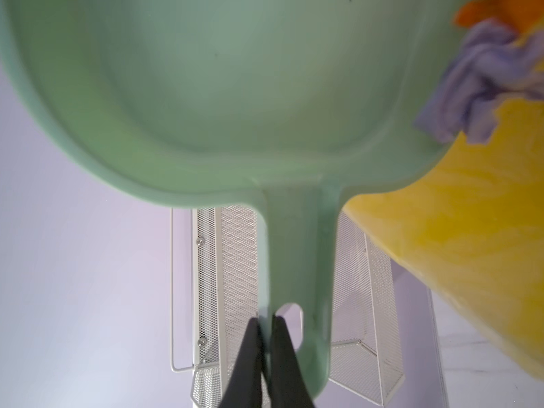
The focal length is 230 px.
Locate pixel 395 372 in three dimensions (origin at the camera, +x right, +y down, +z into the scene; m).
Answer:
(0.146, 0.187, 0.279)

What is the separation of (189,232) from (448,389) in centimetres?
49.6

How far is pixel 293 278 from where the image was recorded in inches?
3.41

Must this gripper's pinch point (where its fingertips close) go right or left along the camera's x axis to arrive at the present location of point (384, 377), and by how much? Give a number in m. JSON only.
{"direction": "right", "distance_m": 0.126}

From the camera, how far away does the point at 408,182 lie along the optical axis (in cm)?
7.8

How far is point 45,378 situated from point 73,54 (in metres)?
0.492

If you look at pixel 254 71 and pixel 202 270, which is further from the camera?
pixel 202 270

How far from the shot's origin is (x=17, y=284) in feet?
1.120

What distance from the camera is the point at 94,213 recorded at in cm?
36.2

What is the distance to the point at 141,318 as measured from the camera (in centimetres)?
36.1

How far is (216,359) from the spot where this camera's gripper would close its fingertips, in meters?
0.302

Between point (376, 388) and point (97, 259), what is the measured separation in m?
0.420

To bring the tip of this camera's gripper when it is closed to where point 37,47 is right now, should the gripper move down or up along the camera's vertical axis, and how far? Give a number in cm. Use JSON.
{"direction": "up", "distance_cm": 8.2}

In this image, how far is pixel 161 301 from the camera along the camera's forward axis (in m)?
0.366

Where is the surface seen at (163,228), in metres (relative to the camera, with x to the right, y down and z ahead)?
(-0.178, 0.037, 0.375)

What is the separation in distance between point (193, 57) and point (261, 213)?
0.153ft

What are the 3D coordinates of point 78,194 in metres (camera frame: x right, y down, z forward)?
(-0.310, -0.015, 0.361)

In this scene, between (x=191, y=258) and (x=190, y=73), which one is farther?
(x=191, y=258)

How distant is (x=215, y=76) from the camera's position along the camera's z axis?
69mm

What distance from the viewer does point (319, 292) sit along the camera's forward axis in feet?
0.292

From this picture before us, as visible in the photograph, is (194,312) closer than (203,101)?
No

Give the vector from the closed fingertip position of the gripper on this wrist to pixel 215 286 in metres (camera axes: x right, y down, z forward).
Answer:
(-0.086, 0.070, 0.264)

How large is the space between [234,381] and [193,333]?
1.099ft

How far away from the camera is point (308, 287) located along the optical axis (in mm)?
90

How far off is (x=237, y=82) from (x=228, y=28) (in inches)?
0.53
